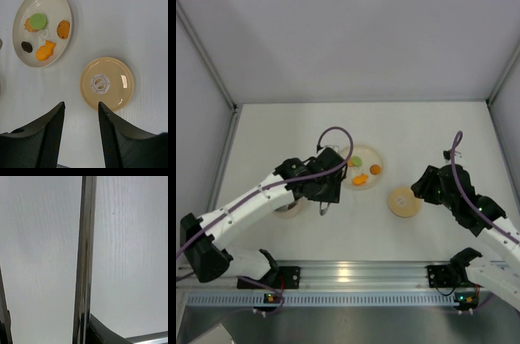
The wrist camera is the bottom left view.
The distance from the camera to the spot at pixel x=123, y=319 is 347 mm.
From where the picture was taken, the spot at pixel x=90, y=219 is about 296 mm away.
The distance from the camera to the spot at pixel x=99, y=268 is 317 mm.
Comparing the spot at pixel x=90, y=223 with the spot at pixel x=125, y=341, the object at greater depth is the spot at pixel x=90, y=223.
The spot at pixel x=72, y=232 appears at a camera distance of 296 mm.
